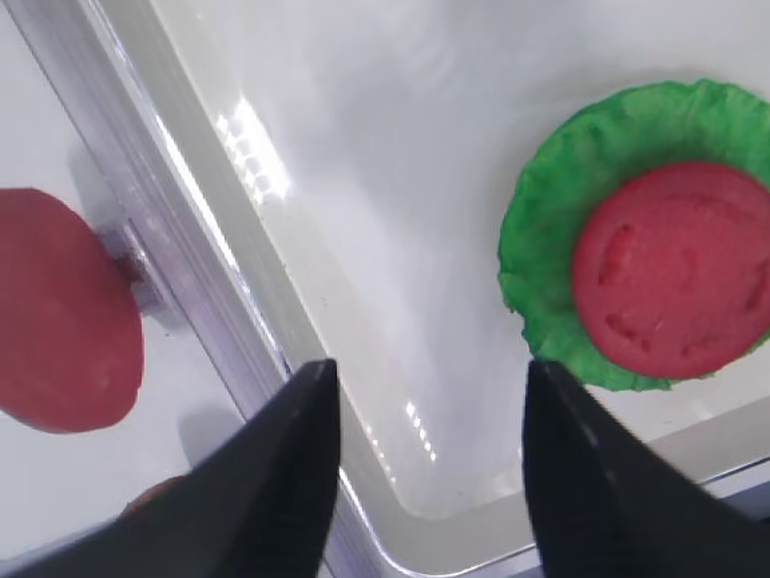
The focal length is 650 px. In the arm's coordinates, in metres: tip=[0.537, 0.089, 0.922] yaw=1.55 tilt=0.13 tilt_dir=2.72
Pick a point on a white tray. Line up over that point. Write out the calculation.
White tray: pixel (376, 84)
Going straight down, the gripper lands at: (410, 219)
Offset right in the image: about -0.012 m
Offset up in the image: about 0.051 m
Image right, in the arm's axes = (cos(yaw), sin(yaw)) = (cos(1.55), sin(1.55)) = (0.021, 1.000)
Image up, in the arm's axes = (-sin(yaw), cos(yaw)) = (-1.000, 0.021)
Move = offset right * image right + offset up * image up = -0.012 * (0.021, 1.000) + 0.051 * (-1.000, 0.021) = (-0.051, -0.011) m
Target = tip + move = (0.537, 0.089) + (-0.051, -0.011) = (0.486, 0.078) m
Length of the move = sqrt((-0.051)^2 + (-0.011)^2) = 0.052 m
Lined up before the move (within 0.02 m)? 0.052 >= 0.02, so no
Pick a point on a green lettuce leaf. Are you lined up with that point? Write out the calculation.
Green lettuce leaf: pixel (655, 125)
Going straight down, the gripper lands at: (410, 219)
Offset right in the image: about 0.084 m
Offset up in the image: about 0.037 m
Image right, in the arm's axes = (cos(yaw), sin(yaw)) = (cos(1.55), sin(1.55)) = (0.021, 1.000)
Image up, in the arm's axes = (-sin(yaw), cos(yaw)) = (-1.000, 0.021)
Move = offset right * image right + offset up * image up = 0.084 * (0.021, 1.000) + 0.037 * (-1.000, 0.021) = (-0.035, 0.085) m
Target = tip + move = (0.537, 0.089) + (-0.035, 0.085) = (0.502, 0.174) m
Length of the move = sqrt((-0.035)^2 + 0.085^2) = 0.092 m
Lined up (within 0.02 m)? 0.092 >= 0.02, so no
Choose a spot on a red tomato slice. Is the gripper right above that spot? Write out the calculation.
Red tomato slice: pixel (685, 268)
Going straight down, the gripper lands at: (410, 219)
Offset right in the image: about 0.096 m
Offset up in the image: about -0.012 m
Image right, in the arm's axes = (cos(yaw), sin(yaw)) = (cos(1.55), sin(1.55)) = (0.021, 1.000)
Image up, in the arm's axes = (-sin(yaw), cos(yaw)) = (-1.000, 0.021)
Move = offset right * image right + offset up * image up = 0.096 * (0.021, 1.000) + (-0.012) * (-1.000, 0.021) = (0.014, 0.096) m
Target = tip + move = (0.537, 0.089) + (0.014, 0.096) = (0.551, 0.185) m
Length of the move = sqrt(0.014^2 + 0.096^2) = 0.097 m
Lined up (within 0.02 m)? 0.097 >= 0.02, so no
